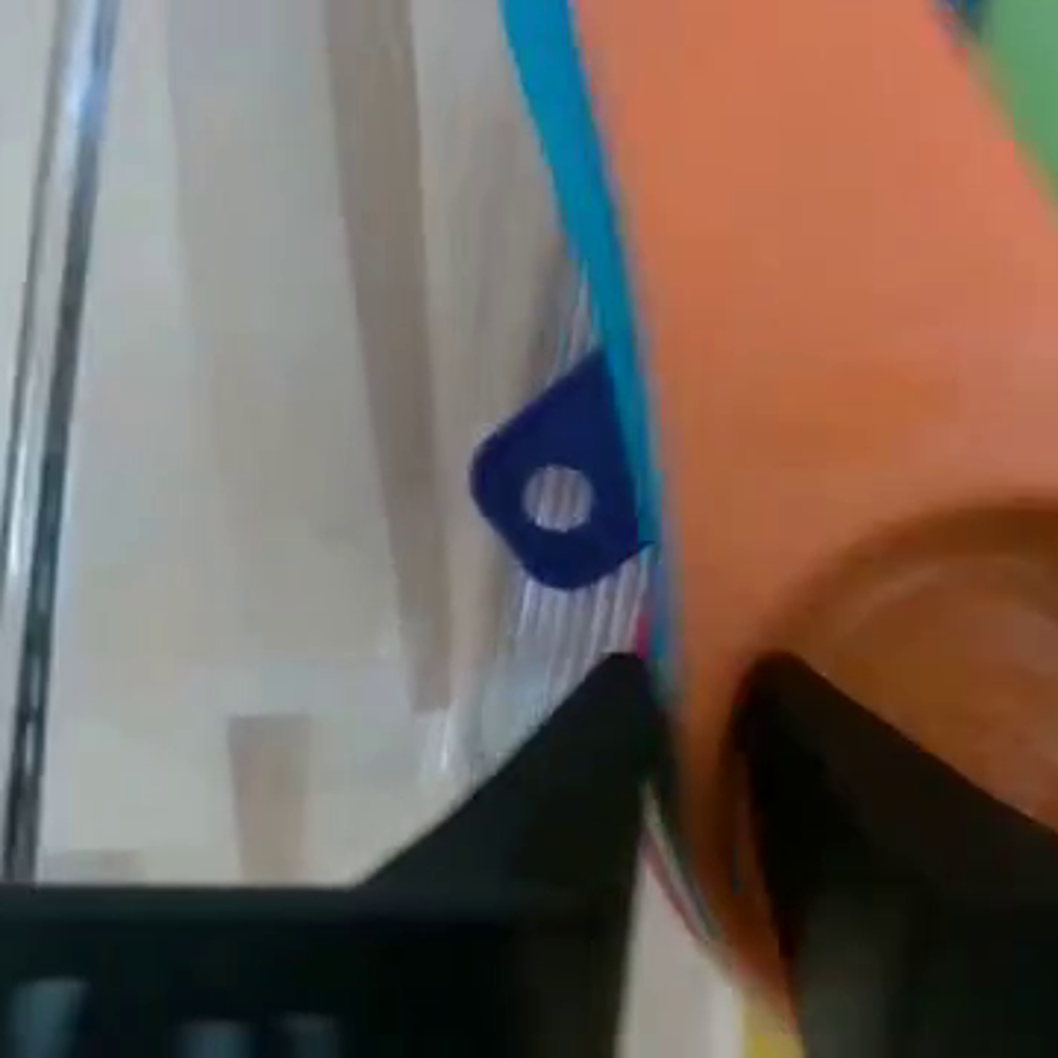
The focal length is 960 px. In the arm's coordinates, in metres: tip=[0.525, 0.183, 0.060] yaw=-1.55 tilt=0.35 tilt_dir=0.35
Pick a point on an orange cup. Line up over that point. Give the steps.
Orange cup: at (977, 662)
Going straight down, the gripper lands at: (695, 696)
Gap right in the image ~ 0.033 m
Gap up in the image ~ 0.003 m
Image right, in the arm's axes = (cos(yaw), sin(yaw)) = (cos(-1.55), sin(-1.55)) = (0.021, -1.000)
Image up, in the arm's axes = (-sin(yaw), cos(yaw)) = (1.000, 0.021)
Move = gap right * image right + gap up * image up = 0.033 * (0.021, -1.000) + 0.003 * (1.000, 0.021) = (0.004, -0.033) m
Target = tip + move = (0.525, 0.183) + (0.004, -0.033) = (0.529, 0.150) m
Distance to move = sqrt(0.004**2 + (-0.033)**2) = 0.033 m
Lined up already (within 0.02 m)? 0.033 >= 0.02, so no
